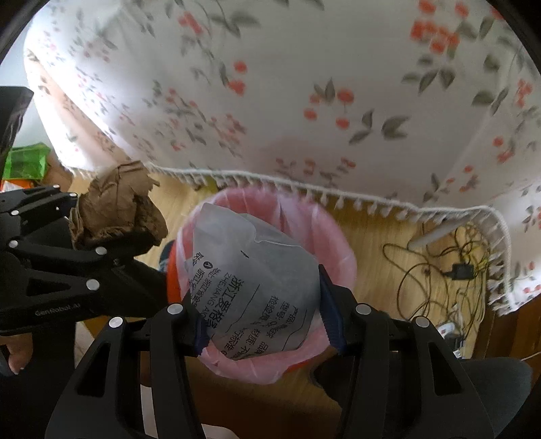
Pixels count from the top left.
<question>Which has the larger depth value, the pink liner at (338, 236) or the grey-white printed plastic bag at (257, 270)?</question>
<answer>the pink liner</answer>
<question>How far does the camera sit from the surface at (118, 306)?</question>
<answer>about 28.5 centimetres</answer>
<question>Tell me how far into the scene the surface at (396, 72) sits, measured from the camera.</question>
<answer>about 8.2 centimetres</answer>
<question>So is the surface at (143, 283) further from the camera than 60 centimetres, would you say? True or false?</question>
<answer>false</answer>
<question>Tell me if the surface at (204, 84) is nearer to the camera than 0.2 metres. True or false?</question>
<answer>true</answer>
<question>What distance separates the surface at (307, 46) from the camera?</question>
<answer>about 9.2 centimetres</answer>
